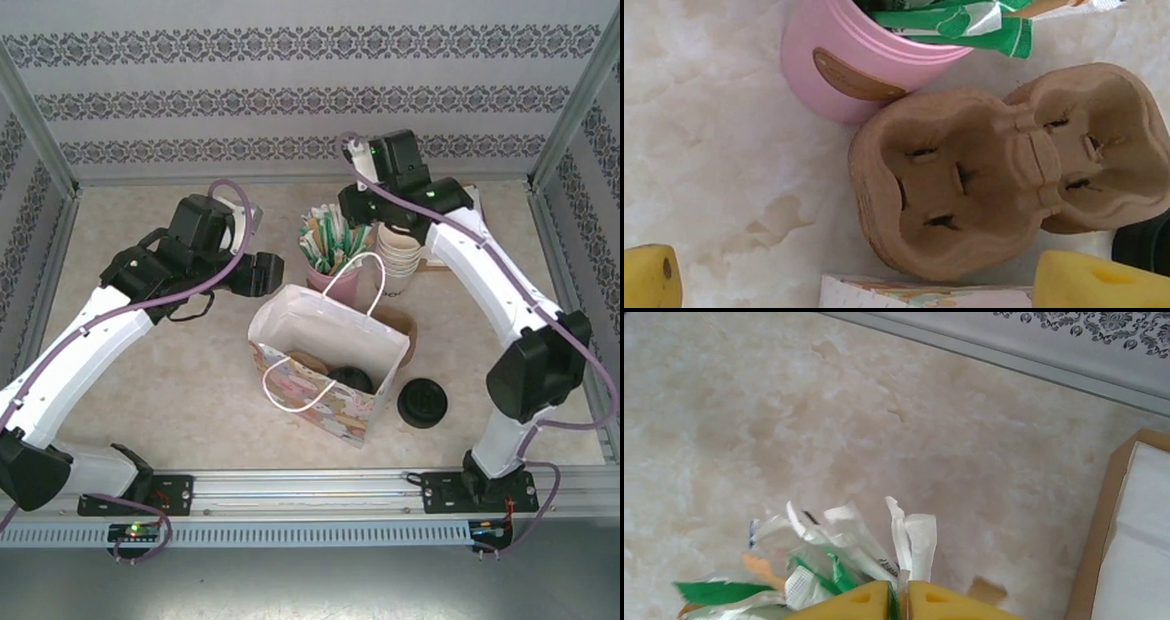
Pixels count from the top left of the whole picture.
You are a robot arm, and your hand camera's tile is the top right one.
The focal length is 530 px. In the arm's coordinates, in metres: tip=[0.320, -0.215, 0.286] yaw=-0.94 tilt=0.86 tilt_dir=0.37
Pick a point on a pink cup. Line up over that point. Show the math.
Pink cup: at (836, 62)
Going straight down, the gripper lands at: (736, 279)
Gap right in the picture ~ 0.038 m
Gap up in the picture ~ 0.113 m
Picture right, in the arm's axes = (cos(yaw), sin(yaw)) = (cos(-0.94), sin(-0.94)) = (0.590, -0.808)
Picture up, in the arm's axes = (-sin(yaw), cos(yaw)) = (0.808, 0.590)
Move = gap right * picture right + gap up * picture up = 0.038 * (0.590, -0.808) + 0.113 * (0.808, 0.590) = (0.114, 0.036) m
Goal = tip + move = (0.320, -0.215) + (0.114, 0.036) = (0.434, -0.179) m
Length of the move = sqrt(0.114**2 + 0.036**2) = 0.120 m
Lined up before moving (within 0.02 m)? 0.120 >= 0.02, so no
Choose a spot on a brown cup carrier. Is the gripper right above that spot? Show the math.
Brown cup carrier: at (1011, 163)
Going straight down, the gripper lands at: (736, 279)
Gap right in the picture ~ 0.153 m
Gap up in the picture ~ 0.067 m
Picture right, in the arm's axes = (cos(yaw), sin(yaw)) = (cos(-0.94), sin(-0.94)) = (0.590, -0.808)
Picture up, in the arm's axes = (-sin(yaw), cos(yaw)) = (0.808, 0.590)
Move = gap right * picture right + gap up * picture up = 0.153 * (0.590, -0.808) + 0.067 * (0.808, 0.590) = (0.144, -0.084) m
Goal = tip + move = (0.320, -0.215) + (0.144, -0.084) = (0.464, -0.299) m
Length of the move = sqrt(0.144**2 + (-0.084)**2) = 0.167 m
Lined up (within 0.02 m)? 0.167 >= 0.02, so no
